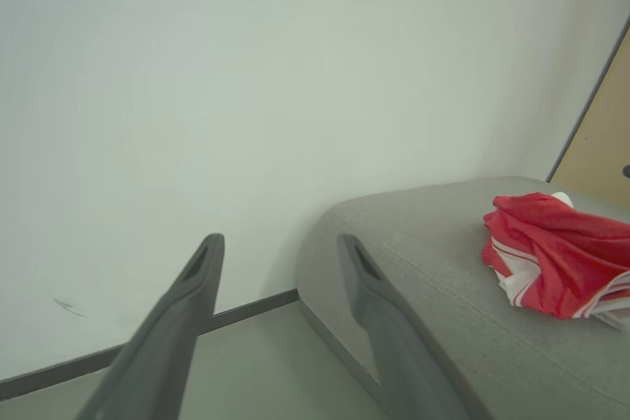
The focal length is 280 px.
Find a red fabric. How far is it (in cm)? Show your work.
Location: (586, 247)
Opposite edges: (546, 313), (580, 212)
Size in the image = sqrt((580 - 546)^2 + (313 - 212)^2) = 107 px
True size: about 13.0 cm
Distance = focal length * true size / size in the image = 280 * 13.0 / 107 = 34.0 cm
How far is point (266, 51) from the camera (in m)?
0.435
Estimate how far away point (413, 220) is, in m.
0.542
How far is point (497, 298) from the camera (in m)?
0.380
